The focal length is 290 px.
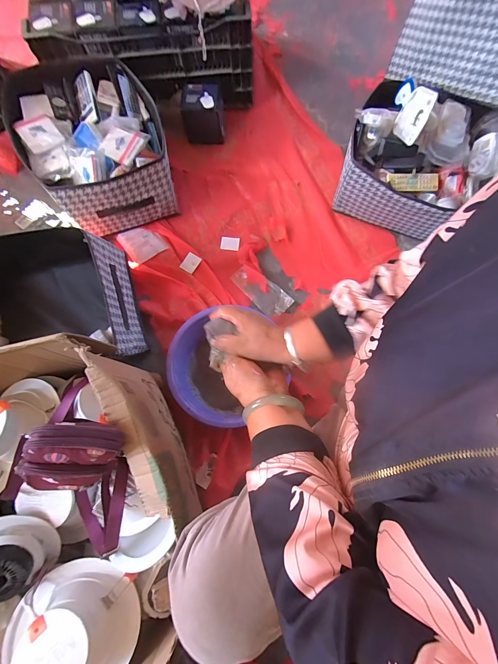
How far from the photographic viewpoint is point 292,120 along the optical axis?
3.501ft

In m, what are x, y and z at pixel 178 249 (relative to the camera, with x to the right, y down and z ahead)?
(-0.208, -0.242, 0.912)

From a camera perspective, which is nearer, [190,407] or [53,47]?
[190,407]

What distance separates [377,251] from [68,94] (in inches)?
40.28

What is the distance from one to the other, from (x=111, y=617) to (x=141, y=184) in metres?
0.906

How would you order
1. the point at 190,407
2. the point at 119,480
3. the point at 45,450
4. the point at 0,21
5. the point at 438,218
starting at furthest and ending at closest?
1. the point at 0,21
2. the point at 438,218
3. the point at 190,407
4. the point at 119,480
5. the point at 45,450

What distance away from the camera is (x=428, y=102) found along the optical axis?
695 mm

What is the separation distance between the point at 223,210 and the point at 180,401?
62.7 cm

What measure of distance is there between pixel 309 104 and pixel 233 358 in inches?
45.19

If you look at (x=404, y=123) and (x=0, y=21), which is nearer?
(x=404, y=123)

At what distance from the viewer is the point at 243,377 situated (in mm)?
367

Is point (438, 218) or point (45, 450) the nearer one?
point (45, 450)

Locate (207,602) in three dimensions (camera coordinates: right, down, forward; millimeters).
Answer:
(-37, 243, 248)

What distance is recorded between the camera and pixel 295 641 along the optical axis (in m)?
0.176

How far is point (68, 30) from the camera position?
0.897 metres

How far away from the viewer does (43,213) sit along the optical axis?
35.23 inches

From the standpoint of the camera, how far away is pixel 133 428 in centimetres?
43.7

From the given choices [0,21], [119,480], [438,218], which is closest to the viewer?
[119,480]

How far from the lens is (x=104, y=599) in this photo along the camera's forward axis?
437 mm

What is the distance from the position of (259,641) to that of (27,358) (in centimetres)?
52.4

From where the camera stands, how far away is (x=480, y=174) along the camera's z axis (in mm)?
750

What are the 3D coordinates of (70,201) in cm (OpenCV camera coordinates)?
(-44.4, -32.3, 79.2)

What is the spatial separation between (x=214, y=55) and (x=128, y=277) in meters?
0.758
